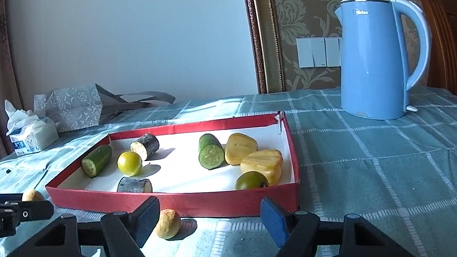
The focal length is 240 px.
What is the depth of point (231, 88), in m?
0.762
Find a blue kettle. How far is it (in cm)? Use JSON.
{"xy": [376, 81], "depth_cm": 34.8}
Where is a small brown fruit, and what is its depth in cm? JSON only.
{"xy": [169, 224], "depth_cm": 20.1}
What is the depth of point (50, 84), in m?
0.951
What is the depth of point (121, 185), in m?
0.240
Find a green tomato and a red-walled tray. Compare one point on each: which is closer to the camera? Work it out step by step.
Green tomato: pixel (250, 179), depth ≈ 21.5 cm
Red-walled tray: pixel (259, 126), depth ≈ 37.2 cm
Compare the depths: 21.5 < 37.2
Answer: green tomato
